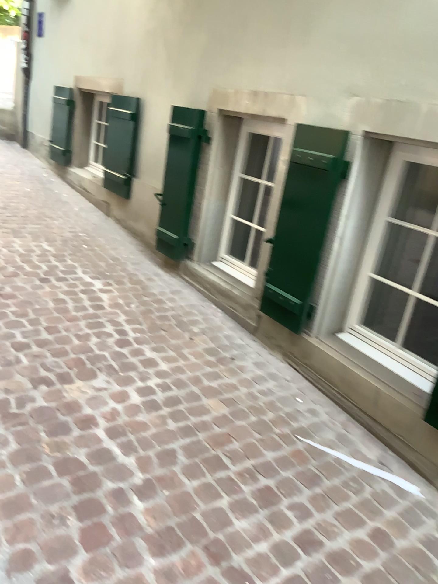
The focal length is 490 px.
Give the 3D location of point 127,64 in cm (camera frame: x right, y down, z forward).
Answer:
(-80, -196, 432)

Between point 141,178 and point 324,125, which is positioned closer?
point 324,125

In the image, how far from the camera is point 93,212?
4.64 m

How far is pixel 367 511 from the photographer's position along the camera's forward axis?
1758mm

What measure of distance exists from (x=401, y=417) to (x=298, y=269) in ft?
2.82

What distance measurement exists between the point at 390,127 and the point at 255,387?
1.34 metres

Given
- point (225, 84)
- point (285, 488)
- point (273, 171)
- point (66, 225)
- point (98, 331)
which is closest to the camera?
point (285, 488)

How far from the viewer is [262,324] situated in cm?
288

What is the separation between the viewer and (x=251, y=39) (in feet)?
9.10

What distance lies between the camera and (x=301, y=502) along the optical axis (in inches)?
68.5

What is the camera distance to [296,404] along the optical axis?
7.64 feet

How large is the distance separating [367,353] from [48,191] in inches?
149

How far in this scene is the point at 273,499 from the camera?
173cm

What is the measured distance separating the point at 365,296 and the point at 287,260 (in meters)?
0.45

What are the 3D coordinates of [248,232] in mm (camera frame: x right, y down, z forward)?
(216, -376, 3467)

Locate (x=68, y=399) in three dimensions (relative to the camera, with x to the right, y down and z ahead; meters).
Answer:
(-0.62, 0.47, 2.02)

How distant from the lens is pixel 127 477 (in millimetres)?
1696

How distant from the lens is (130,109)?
13.4ft

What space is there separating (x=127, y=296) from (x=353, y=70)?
181 cm

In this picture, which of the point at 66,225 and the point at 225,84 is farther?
the point at 66,225

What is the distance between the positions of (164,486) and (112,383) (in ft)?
2.07

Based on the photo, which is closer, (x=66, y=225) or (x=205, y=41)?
(x=205, y=41)

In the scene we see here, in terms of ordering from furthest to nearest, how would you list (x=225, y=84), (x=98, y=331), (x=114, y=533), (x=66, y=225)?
(x=66, y=225) > (x=225, y=84) > (x=98, y=331) > (x=114, y=533)
